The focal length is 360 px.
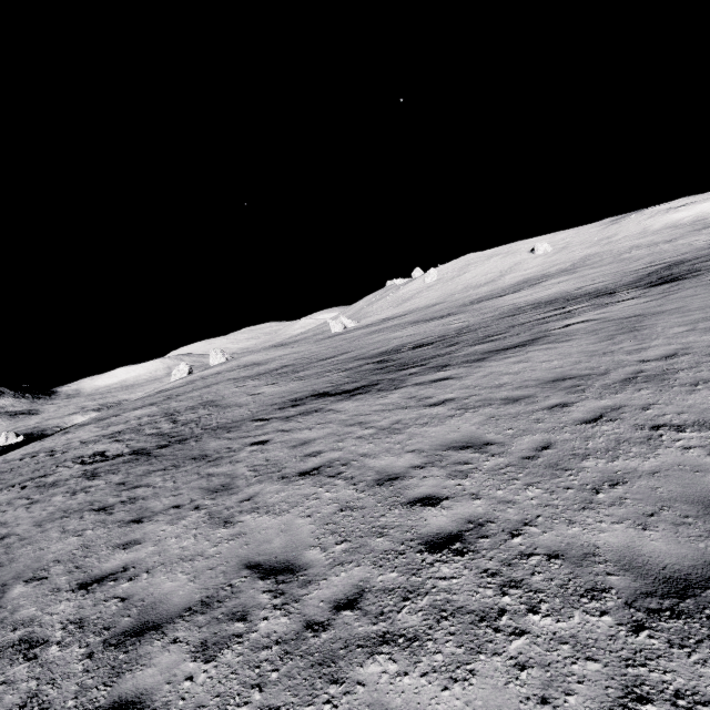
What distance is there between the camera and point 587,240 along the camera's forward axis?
69.1m

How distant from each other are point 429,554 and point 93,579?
5683mm

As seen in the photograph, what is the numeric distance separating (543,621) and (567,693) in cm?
59

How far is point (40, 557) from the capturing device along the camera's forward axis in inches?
290

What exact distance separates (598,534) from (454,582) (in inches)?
66.6

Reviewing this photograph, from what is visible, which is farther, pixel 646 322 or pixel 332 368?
pixel 332 368

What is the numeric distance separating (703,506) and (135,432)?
24.1 m

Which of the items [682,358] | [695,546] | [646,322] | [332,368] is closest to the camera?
[695,546]

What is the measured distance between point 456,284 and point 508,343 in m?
61.9

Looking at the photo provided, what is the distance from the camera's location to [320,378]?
2194cm

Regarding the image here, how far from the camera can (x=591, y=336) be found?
42.0 feet

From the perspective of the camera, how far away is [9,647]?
480cm

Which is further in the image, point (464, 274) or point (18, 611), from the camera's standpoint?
point (464, 274)

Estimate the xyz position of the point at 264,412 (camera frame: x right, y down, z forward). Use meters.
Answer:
(-4.17, 2.64, 16.38)

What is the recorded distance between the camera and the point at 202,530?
6.62 meters

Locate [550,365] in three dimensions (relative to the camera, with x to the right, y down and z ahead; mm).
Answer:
(5929, 319, 10750)

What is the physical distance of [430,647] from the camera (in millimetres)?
3195

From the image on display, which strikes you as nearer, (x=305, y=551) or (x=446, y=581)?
(x=446, y=581)

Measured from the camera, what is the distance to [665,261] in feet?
105

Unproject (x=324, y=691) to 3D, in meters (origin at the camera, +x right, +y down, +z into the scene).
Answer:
(-0.26, 2.92, 3.08)

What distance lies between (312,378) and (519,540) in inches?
763

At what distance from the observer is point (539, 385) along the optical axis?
365 inches

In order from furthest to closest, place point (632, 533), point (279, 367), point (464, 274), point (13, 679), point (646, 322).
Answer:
point (464, 274) → point (279, 367) → point (646, 322) → point (13, 679) → point (632, 533)
